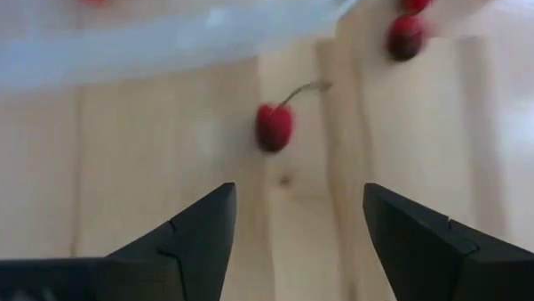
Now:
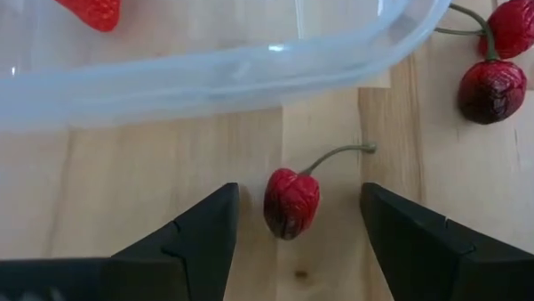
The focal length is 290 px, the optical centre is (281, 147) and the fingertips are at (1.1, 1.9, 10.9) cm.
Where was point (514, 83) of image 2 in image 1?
[420, 31]
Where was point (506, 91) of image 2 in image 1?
[414, 37]
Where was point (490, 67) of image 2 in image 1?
[404, 21]
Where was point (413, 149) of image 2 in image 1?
[356, 83]
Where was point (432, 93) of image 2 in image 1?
[366, 42]
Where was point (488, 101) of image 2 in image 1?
[403, 45]
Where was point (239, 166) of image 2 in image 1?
[230, 106]
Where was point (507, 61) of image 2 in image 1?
[414, 16]
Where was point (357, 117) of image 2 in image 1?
[314, 62]
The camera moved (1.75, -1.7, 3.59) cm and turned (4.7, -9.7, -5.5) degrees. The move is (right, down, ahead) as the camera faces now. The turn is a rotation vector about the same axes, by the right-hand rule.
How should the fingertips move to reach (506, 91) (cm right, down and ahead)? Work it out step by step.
Same point in image 1: (414, 37)
Lens distortion: small
Corrected for the turn = (414, 37) rotated by (-4.7, 9.7, 5.5) degrees = (484, 70)
Parallax in x = 484 − 506 = -22 px
Pixels from centre = 484 − 281 = 203 px
Depth = (focal length × move right − pixels from centre × move ahead) ÷ parallax = (290 × 1.75 − 203 × 3.59) ÷ (-22) = (507.5 − 728.77) ÷ (-22) = -221.27 ÷ (-22) = 10.1 cm
Right of the camera ≈ 8.0 cm
Down from the camera ≈ -2.0 cm
From the fingertips = (right, down, depth) − fingertips = (8.0, -2.0, 10.1) − (1.1, 1.9, 10.9) = (6.9, -3.9, -0.8) cm
Between the fingers? no
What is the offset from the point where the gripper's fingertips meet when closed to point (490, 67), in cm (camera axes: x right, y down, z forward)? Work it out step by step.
Same point in image 1: (404, 21)
Lens distortion: small
Corrected for the turn = (404, 21) rotated by (-4.7, 9.7, 5.5) degrees = (473, 53)
Parallax in x = 473 − 490 = -17 px
Pixels from centre = 473 − 281 = 192 px
Depth = (focal length × move right − pixels from centre × move ahead) ÷ parallax = (290 × 1.75 − 192 × 3.59) ÷ (-17) = (507.5 − 689.28) ÷ (-17) = -181.78 ÷ (-17) = 10.7 cm
Right of the camera ≈ 7.9 cm
Down from the camera ≈ -3.0 cm
From the fingertips = (right, down, depth) − fingertips = (7.9, -3.0, 10.7) − (1.1, 1.9, 10.9) = (6.8, -4.9, -0.2) cm
Between the fingers? no
